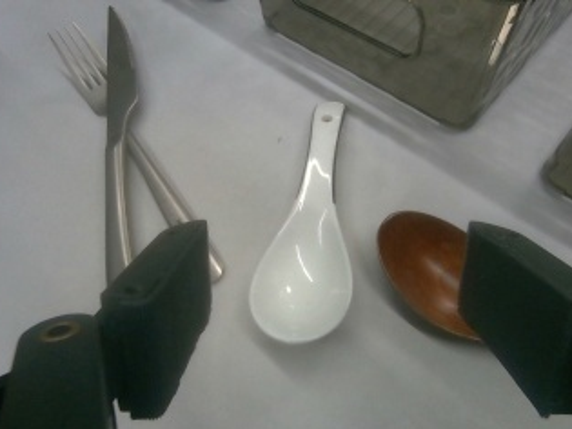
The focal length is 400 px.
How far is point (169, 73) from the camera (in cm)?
25.1
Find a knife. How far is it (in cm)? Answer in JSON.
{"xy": [122, 84], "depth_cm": 24.0}
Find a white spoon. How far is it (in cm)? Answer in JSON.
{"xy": [300, 293], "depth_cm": 16.3}
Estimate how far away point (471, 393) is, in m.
0.154
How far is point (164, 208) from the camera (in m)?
0.205
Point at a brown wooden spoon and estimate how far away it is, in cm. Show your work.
Location: (420, 242)
Edges: (418, 213), (432, 323)
Size in the image = √((432 − 418)² + (323 − 213)²) = 111 px
Physical size ≈ 4.7 cm
Depth = focal length × physical size ÷ size in the image = 400 × 4.7 ÷ 111 = 16.9 cm
